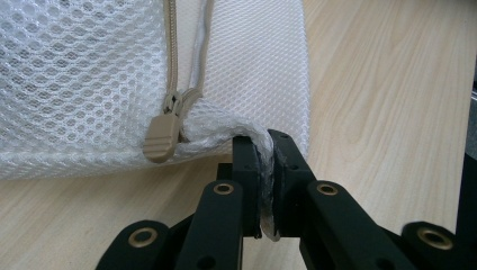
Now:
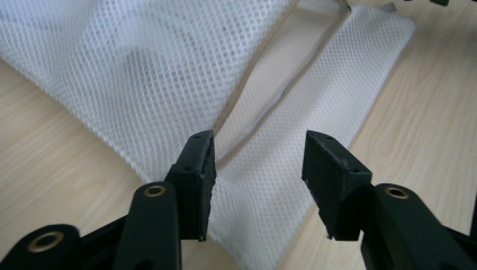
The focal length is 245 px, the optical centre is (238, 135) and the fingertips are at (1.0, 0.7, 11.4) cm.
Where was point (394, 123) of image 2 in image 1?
[363, 99]
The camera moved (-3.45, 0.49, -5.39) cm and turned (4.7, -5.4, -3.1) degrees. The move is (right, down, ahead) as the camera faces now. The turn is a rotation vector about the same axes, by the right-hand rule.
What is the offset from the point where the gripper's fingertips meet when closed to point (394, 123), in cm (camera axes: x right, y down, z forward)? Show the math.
In image 1: (363, 99)
Lens distortion: small
Corrected for the turn = (363, 99) rotated by (-4.7, 5.4, 3.1) degrees = (394, 126)
Disparity in y = 126 - 123 = 3 px, too small to triangulate
Depth ~ 21.9 cm
Right of the camera = (x - centre x) * depth / focal length = (394 - 238) * 21.9 / 245 = 13.9 cm
Down from the camera = (y - centre y) * depth / focal length = (123 - 135) * 21.9 / 245 = -1.1 cm
From the fingertips = (right, down, depth) - fingertips = (13.9, -1.1, 21.9) - (1.0, 0.7, 11.4) = (12.9, -1.8, 10.5) cm
Between the fingers? no
